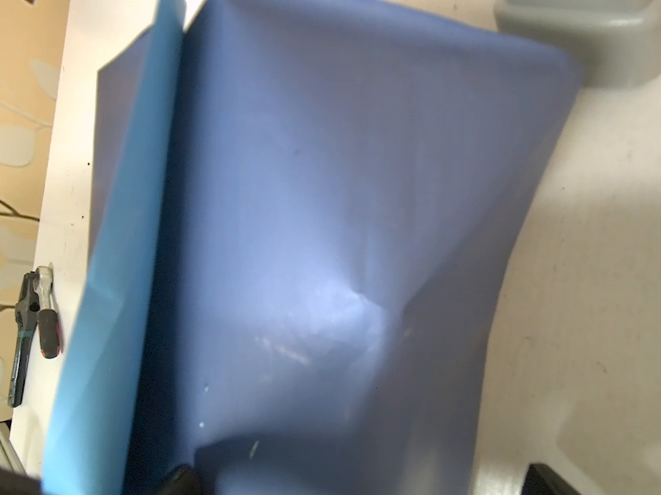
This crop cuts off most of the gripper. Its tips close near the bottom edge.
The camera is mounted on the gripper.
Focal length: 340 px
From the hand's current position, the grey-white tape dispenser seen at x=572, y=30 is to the right.
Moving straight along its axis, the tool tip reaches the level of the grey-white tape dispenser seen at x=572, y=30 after 5.1 centimetres.
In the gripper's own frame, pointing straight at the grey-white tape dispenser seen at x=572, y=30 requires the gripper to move up.
